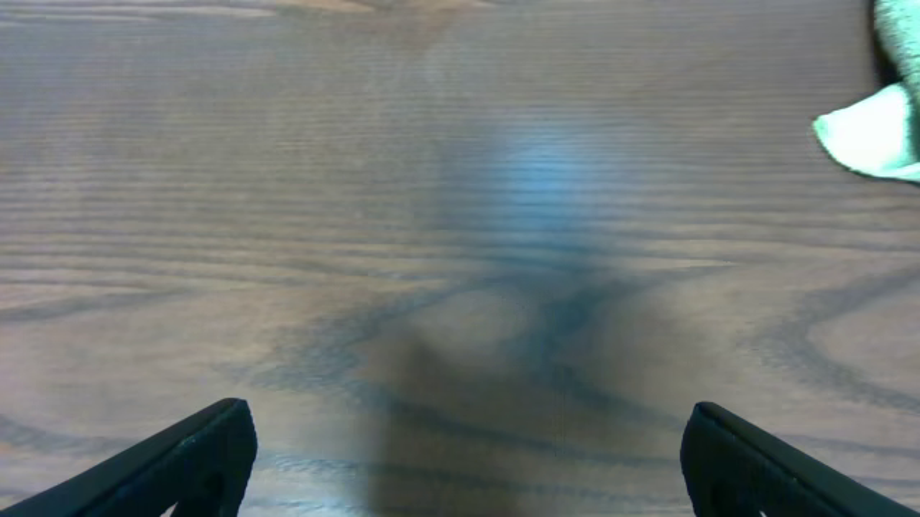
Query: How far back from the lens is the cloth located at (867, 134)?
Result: 23.7 centimeters
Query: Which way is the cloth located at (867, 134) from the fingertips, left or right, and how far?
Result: Right: 20.8 centimeters
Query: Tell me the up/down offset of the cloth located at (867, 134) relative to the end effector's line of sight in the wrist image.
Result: Up: 2.5 centimeters
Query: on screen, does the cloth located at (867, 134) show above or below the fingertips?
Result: Above
